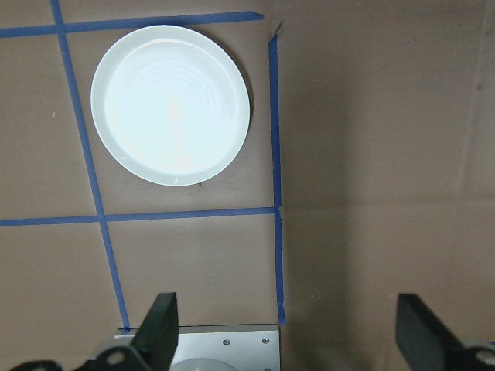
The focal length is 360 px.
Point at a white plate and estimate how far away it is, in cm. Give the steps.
Location: (171, 100)
Edges: (170, 25), (170, 185)
Apparent size = 185 − 25 = 160 px
Actual size ≈ 18.7 cm
Depth = focal length × actual size / apparent size = 360 × 18.7 / 160 = 42.1 cm
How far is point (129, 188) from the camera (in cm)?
46.9
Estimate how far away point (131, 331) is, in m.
0.550
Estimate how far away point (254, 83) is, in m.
0.421
